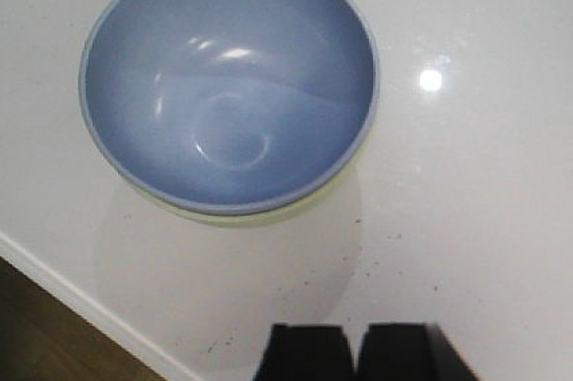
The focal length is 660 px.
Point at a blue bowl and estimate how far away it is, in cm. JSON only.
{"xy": [230, 70], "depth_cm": 36.0}
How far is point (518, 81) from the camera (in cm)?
38.2
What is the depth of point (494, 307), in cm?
33.2
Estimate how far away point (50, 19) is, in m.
0.402
